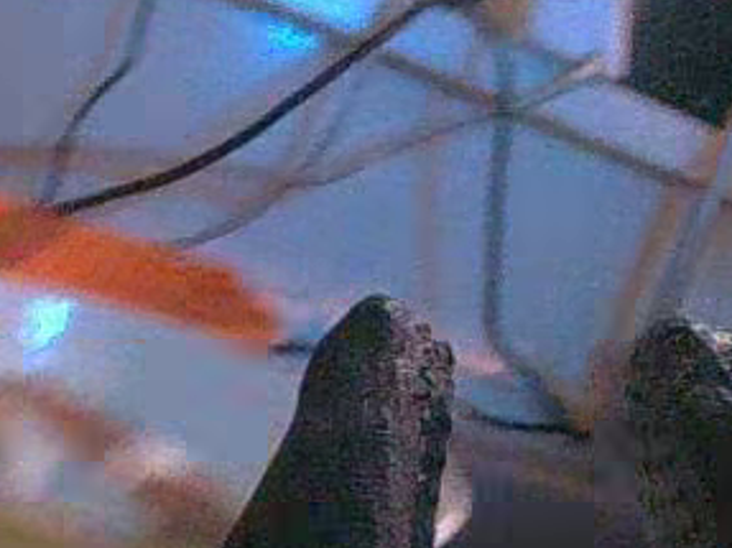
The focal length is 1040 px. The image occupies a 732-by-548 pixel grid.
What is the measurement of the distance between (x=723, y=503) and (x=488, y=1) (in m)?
0.634

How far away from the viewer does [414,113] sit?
0.671 metres

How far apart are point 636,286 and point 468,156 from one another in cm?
16.1

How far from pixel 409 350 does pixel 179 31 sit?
1.815ft

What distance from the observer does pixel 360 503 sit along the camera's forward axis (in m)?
0.069

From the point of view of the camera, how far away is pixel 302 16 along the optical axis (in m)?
0.620

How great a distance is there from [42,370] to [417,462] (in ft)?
0.777

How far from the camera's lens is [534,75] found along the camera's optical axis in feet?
2.152

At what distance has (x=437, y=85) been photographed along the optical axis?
2.183 ft

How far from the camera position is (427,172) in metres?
0.679

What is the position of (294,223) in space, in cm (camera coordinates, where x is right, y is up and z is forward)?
(-4.8, 3.2, 66.0)

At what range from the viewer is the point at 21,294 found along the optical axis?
299mm

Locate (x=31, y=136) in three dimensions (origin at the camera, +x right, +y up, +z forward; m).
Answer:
(-0.192, 0.078, 0.596)

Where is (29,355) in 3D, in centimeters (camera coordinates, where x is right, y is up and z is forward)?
(-9.6, -2.4, 29.3)

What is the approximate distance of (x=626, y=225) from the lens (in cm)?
71.9

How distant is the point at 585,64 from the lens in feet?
2.117
